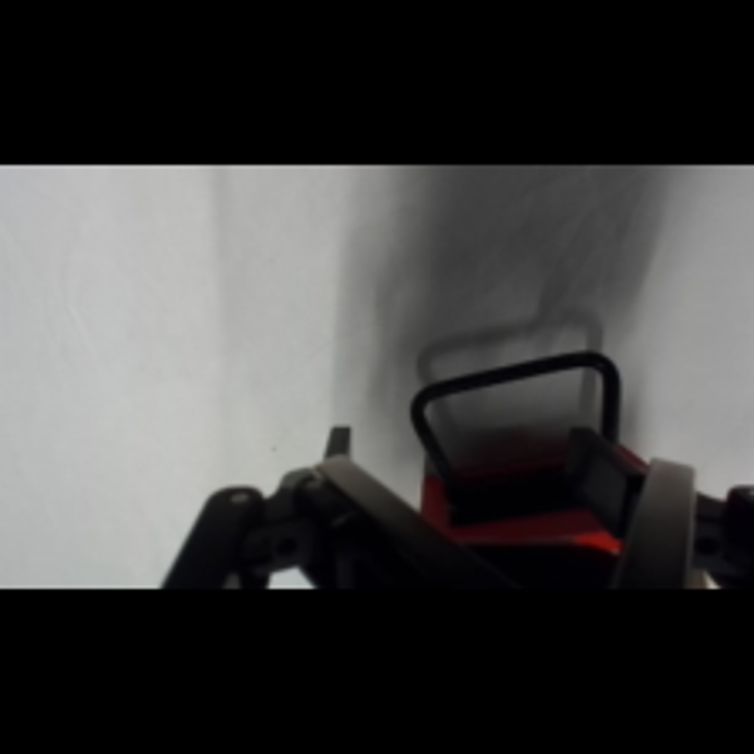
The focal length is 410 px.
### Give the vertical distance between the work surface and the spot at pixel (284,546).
155 millimeters

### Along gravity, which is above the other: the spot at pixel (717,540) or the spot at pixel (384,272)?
The spot at pixel (717,540)

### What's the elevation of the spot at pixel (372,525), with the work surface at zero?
163 millimeters

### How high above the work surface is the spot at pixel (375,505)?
158 millimeters

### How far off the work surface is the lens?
240 millimeters

